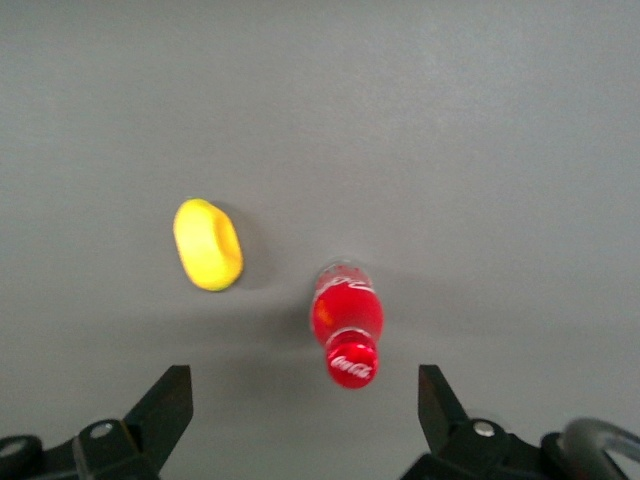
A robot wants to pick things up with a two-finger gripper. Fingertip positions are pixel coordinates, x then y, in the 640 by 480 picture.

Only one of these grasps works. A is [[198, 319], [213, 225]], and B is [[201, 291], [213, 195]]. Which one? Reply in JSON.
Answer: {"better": "B", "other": "finger_hits_object"}

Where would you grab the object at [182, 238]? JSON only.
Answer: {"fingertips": [[202, 194], [220, 293]]}

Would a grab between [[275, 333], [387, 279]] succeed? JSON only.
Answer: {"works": false, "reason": "slips"}

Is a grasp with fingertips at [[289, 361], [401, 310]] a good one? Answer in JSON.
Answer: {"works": true}

